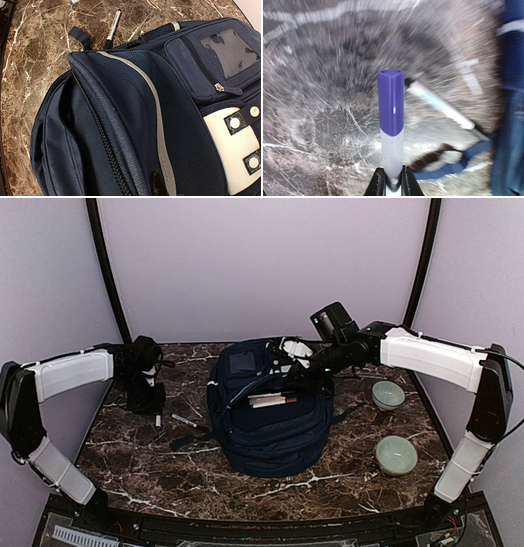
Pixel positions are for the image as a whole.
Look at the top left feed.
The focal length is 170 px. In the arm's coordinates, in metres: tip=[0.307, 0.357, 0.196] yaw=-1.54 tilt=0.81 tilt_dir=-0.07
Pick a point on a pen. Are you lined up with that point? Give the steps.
Pen: pixel (112, 26)
Where the gripper would land if lowered vertically: (145, 179)
Gap right in the picture ~ -0.057 m
Gap up in the picture ~ 0.289 m
Picture right, in the arm's axes = (cos(yaw), sin(yaw)) = (cos(-1.54), sin(-1.54)) = (0.031, -1.000)
Picture up, in the arm's axes = (-sin(yaw), cos(yaw)) = (1.000, 0.031)
Move = gap right * picture right + gap up * picture up = -0.057 * (0.031, -1.000) + 0.289 * (1.000, 0.031) = (0.287, 0.066) m
Target = tip + move = (0.307, 0.357) + (0.287, 0.066) = (0.594, 0.423) m
Distance to move = sqrt(0.287**2 + 0.066**2) = 0.294 m
Lined up (within 0.02 m)? 0.294 >= 0.02, so no
